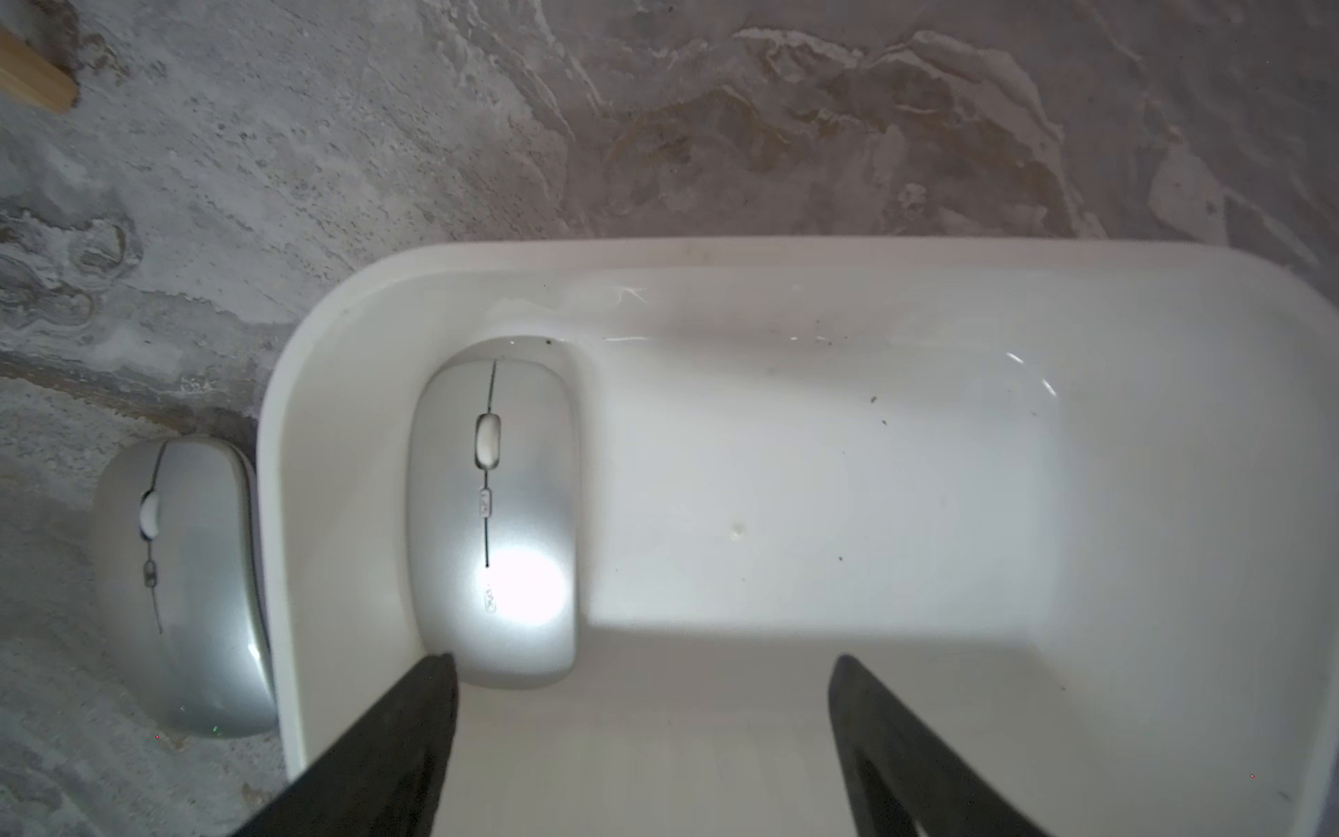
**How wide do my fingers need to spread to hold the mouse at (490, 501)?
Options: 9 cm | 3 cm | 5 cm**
5 cm

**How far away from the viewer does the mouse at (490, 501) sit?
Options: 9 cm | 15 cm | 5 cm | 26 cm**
15 cm

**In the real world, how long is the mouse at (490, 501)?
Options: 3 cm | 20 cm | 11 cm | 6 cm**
11 cm

